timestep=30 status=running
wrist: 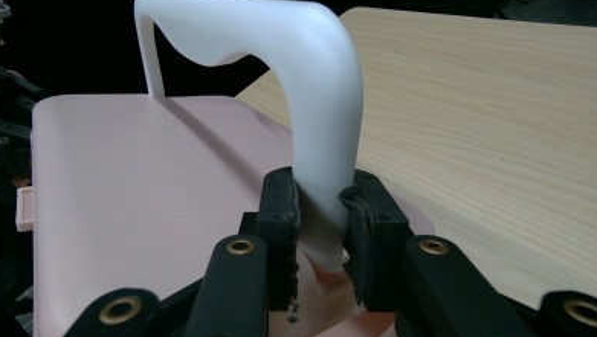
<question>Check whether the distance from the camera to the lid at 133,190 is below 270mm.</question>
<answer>yep</answer>
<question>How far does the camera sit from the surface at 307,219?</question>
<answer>98mm</answer>
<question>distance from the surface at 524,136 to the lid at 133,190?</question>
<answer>369mm</answer>
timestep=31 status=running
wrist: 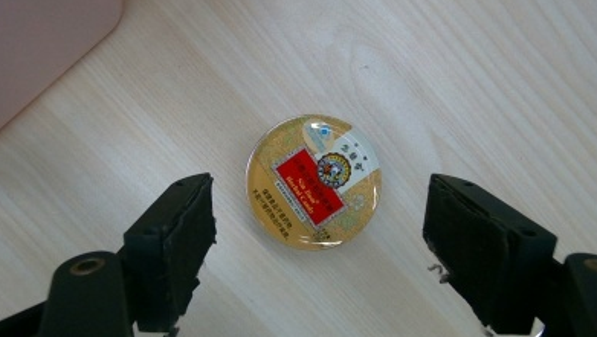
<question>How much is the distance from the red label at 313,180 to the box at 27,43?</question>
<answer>146mm</answer>
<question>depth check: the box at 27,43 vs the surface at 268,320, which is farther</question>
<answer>the surface at 268,320</answer>
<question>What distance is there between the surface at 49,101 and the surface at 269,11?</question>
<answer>129mm</answer>
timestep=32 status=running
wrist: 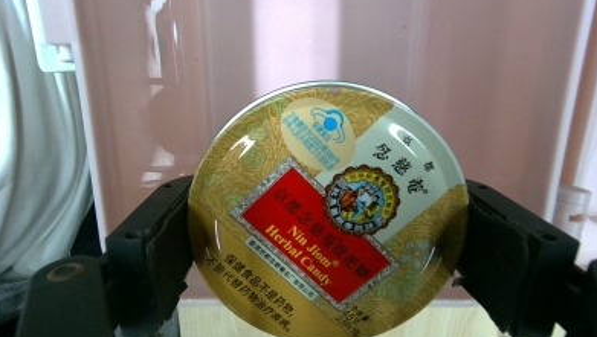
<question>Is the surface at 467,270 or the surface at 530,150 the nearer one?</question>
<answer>the surface at 467,270</answer>
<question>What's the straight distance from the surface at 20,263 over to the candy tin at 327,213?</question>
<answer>331mm</answer>
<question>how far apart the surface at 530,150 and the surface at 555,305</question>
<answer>214mm</answer>
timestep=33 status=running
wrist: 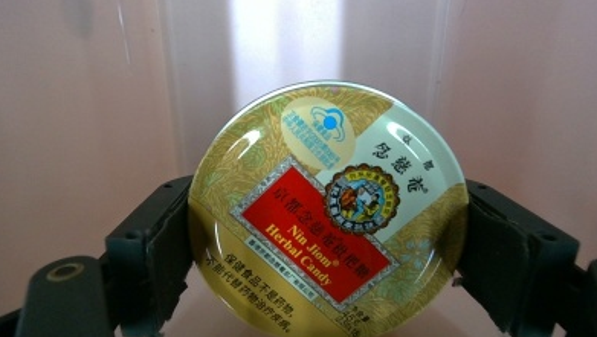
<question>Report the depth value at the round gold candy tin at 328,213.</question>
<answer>70mm</answer>
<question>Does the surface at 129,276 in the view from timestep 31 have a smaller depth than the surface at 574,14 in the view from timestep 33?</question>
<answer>yep</answer>
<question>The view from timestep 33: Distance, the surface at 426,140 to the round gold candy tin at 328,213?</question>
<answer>25mm</answer>
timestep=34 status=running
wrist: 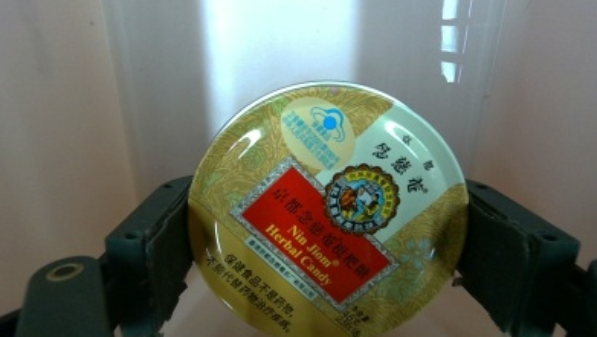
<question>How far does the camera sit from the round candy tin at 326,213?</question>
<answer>69mm</answer>
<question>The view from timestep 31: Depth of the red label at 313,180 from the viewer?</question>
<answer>169mm</answer>
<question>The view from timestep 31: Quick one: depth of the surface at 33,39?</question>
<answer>145mm</answer>
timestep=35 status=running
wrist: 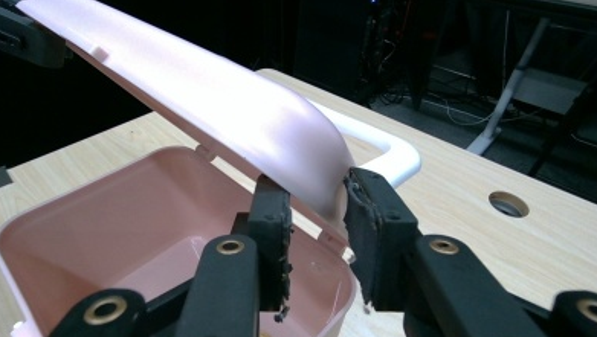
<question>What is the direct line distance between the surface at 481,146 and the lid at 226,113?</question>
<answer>1800mm</answer>
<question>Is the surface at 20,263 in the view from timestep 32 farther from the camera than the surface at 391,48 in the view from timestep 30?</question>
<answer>nope</answer>
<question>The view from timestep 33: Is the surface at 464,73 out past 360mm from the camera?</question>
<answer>nope</answer>
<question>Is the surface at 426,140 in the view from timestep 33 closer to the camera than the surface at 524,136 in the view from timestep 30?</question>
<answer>yep</answer>
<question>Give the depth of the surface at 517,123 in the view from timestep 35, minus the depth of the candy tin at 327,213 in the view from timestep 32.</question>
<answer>1778mm</answer>
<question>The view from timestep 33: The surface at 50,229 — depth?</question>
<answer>195mm</answer>
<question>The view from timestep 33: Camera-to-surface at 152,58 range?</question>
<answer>168mm</answer>
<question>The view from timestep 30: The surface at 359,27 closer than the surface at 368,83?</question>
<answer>nope</answer>
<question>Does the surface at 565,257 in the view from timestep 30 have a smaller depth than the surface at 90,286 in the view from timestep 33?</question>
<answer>nope</answer>
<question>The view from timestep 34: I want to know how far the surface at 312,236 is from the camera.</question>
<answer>71mm</answer>
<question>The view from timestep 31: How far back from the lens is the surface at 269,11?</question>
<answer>187mm</answer>
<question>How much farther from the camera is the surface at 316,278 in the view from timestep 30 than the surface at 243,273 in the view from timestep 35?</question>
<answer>42mm</answer>
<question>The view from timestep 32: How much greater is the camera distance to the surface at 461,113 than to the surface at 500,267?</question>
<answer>162mm</answer>
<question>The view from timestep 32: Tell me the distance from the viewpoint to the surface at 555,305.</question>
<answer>63mm</answer>
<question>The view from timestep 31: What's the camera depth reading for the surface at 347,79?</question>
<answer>194mm</answer>
